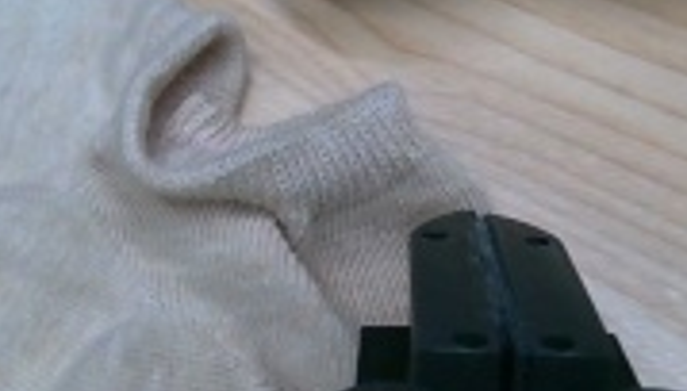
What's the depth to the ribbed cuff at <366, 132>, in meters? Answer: approximately 0.102 m
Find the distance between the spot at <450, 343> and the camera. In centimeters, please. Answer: approximately 7.4 cm
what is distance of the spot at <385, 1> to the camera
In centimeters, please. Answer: approximately 14.4 cm
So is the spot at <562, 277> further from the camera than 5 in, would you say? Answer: no
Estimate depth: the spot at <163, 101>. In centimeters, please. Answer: approximately 11.4 cm
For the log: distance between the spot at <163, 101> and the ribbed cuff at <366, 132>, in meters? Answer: approximately 0.030 m
